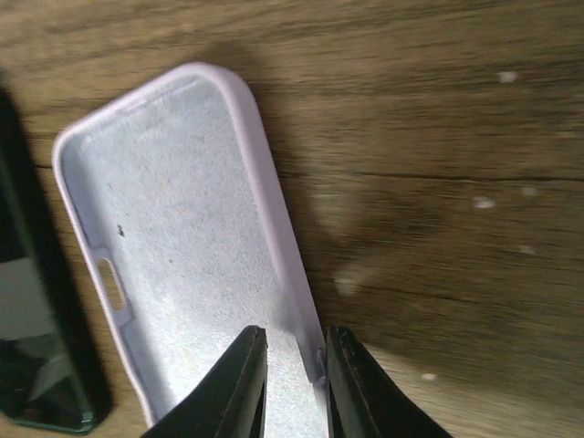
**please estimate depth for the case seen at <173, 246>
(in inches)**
4.7 inches

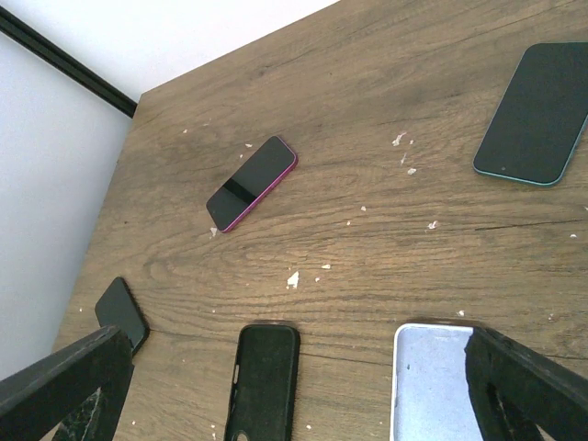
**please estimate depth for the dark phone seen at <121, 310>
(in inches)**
21.6 inches

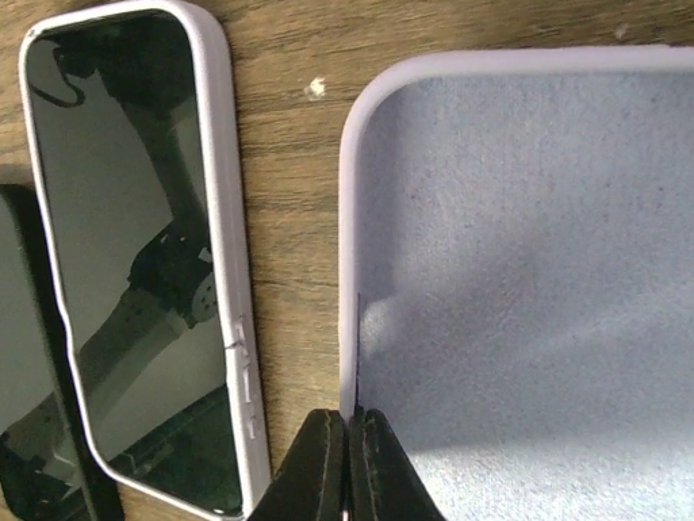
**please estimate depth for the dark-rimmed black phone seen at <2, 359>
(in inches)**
8.3 inches

